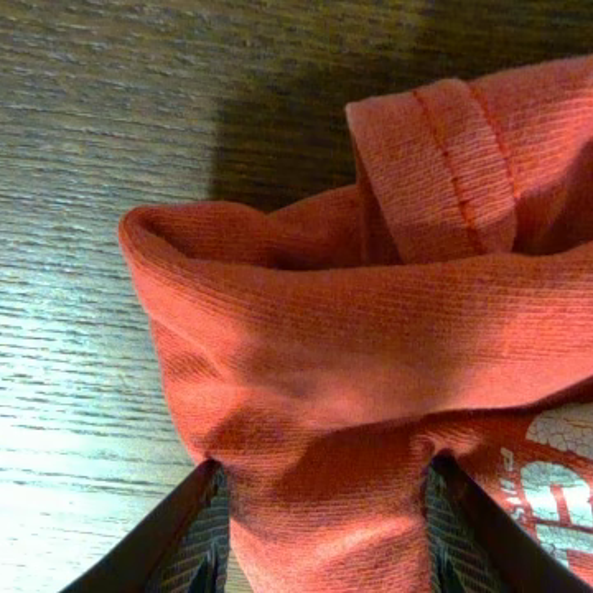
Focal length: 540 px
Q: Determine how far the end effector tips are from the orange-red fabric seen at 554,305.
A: about 51 mm
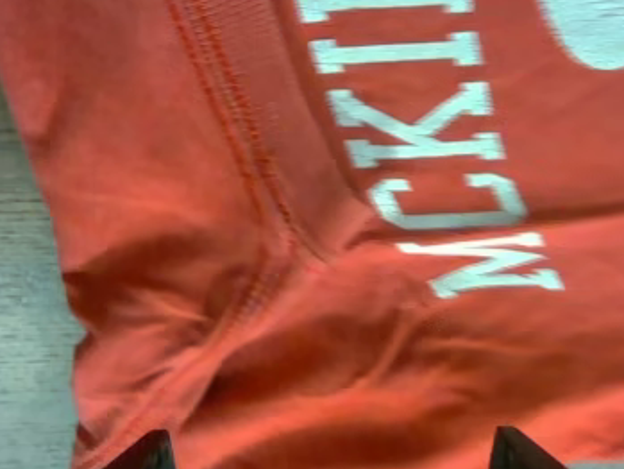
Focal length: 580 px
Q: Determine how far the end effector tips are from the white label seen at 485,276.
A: about 103 mm
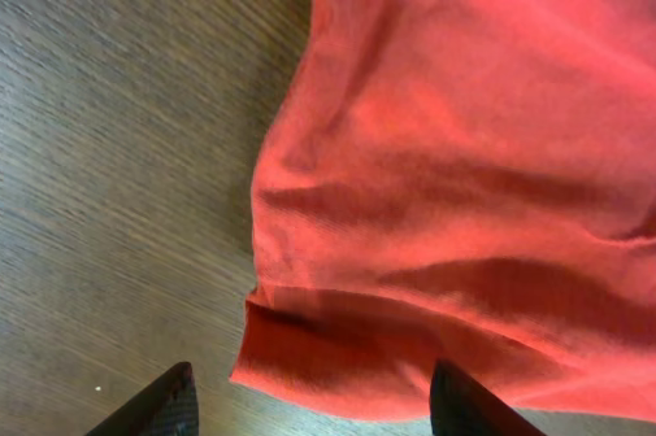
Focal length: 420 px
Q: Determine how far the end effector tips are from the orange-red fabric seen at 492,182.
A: about 83 mm
